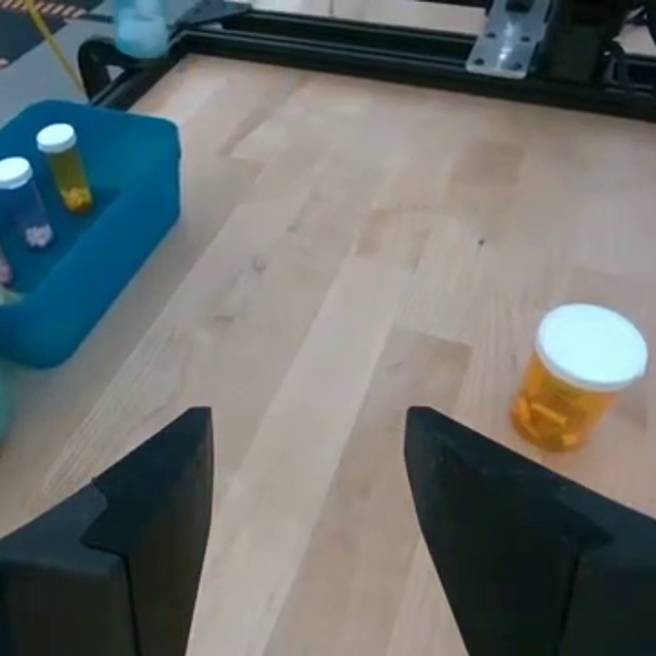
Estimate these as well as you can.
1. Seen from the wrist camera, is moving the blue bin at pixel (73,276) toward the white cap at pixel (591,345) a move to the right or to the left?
right
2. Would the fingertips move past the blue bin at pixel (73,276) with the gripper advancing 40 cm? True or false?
true
